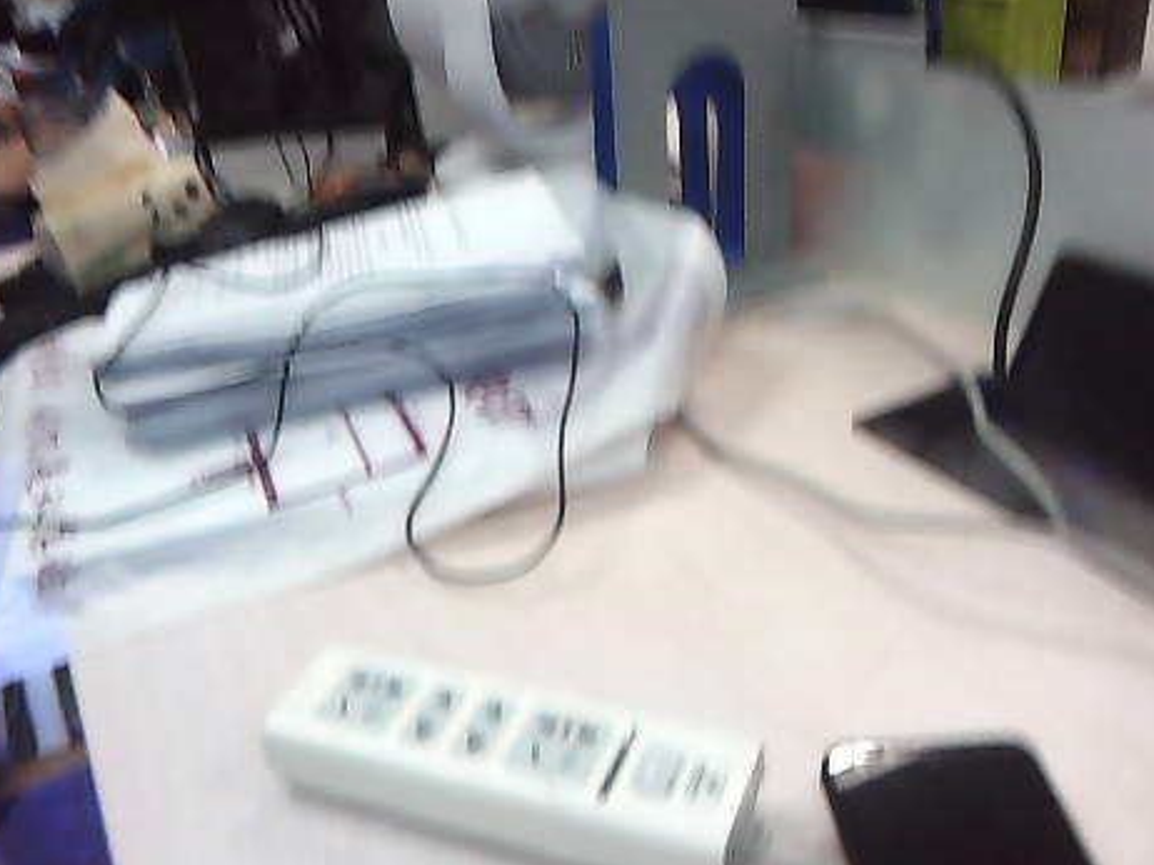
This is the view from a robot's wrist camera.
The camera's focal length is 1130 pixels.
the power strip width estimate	6 cm
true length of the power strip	20 cm
